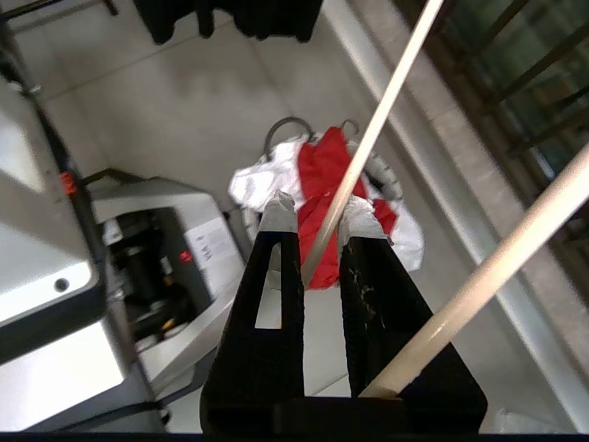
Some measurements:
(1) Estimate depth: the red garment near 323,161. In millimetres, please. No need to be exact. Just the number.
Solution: 909
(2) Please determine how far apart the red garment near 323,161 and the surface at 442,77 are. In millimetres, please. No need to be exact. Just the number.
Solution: 429
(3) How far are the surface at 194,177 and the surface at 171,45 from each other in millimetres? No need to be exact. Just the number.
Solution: 469
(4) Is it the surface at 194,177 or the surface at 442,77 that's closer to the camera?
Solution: surface at 442,77
